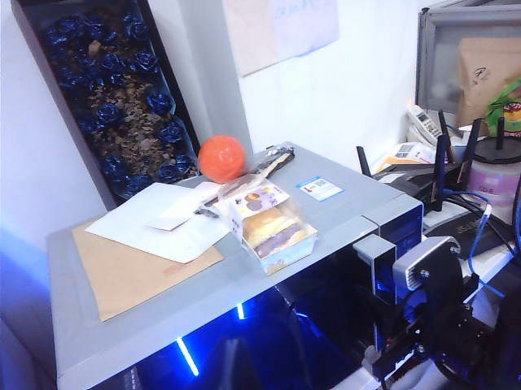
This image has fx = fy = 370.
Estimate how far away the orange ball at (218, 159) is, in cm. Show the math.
Real size ≈ 7.8 cm
Opposite edges: (199, 169), (243, 148)
Size in the image = √((243 − 199)² + (169 − 148)²) = 49 px
Distance from the camera = focal length × real size / size in the image = 370 × 7.8 / 49 = 58.9 cm
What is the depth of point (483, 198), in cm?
85.4
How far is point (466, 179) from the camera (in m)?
0.876
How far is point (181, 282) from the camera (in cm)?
41.9
